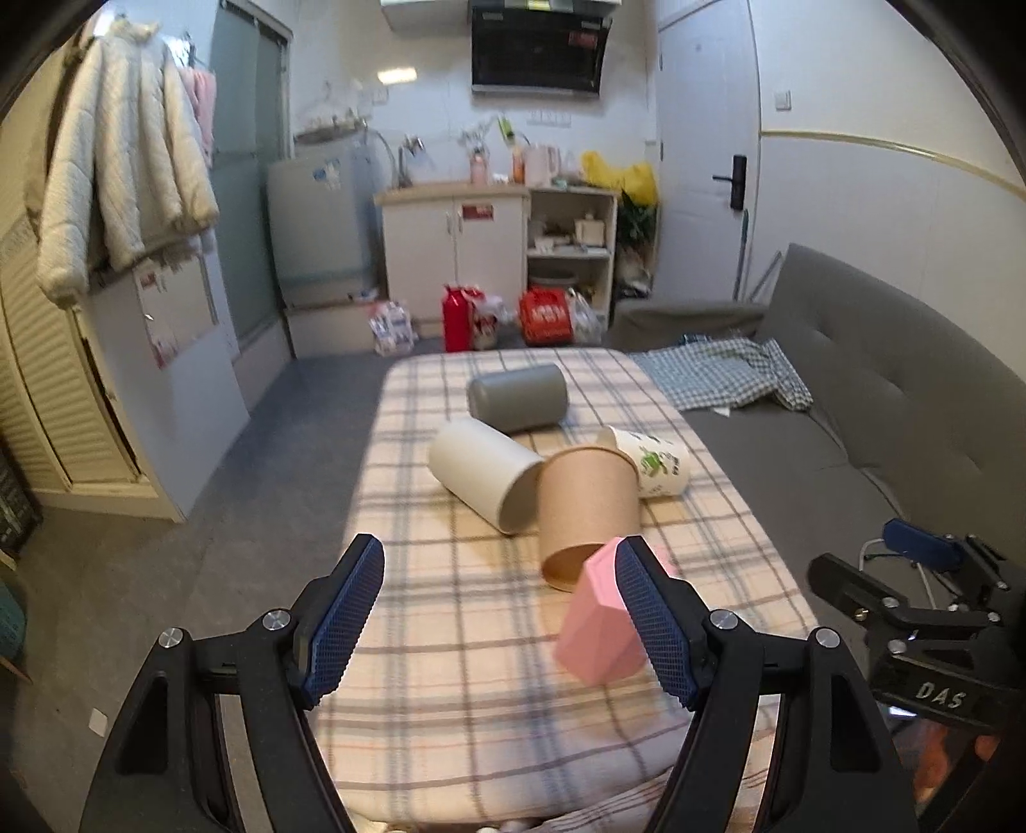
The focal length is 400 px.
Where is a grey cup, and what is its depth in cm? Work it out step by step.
Location: (520, 396)
Endpoints: (469, 409), (567, 391)
Apparent size = sqrt((567 - 469)^2 + (409 - 391)^2) = 100 px
Real size: about 11.0 cm
Depth = focal length * real size / apparent size = 400 * 11.0 / 100 = 44.0 cm
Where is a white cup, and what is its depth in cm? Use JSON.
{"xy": [485, 475], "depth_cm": 31.5}
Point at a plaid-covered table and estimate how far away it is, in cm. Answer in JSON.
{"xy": [449, 628], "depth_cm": 26.3}
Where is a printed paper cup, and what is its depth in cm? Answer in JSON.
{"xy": [655, 462], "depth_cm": 33.3}
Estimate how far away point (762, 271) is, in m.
1.138
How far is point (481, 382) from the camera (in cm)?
42.5
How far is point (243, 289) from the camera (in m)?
1.407
